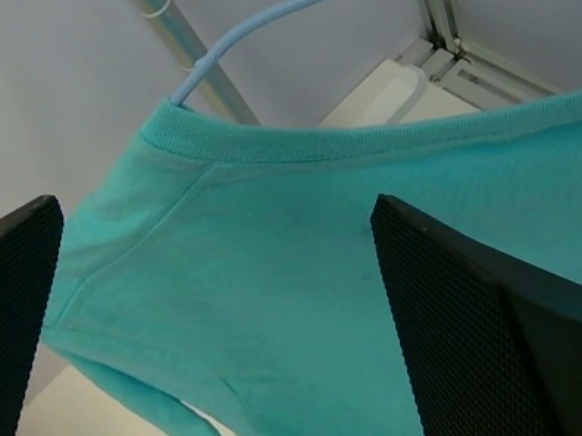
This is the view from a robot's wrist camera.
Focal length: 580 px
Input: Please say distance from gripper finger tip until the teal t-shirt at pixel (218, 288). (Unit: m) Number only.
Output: 0.103
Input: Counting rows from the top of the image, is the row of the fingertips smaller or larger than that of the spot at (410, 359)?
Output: smaller
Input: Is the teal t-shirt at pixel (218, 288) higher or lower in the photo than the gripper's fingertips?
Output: lower
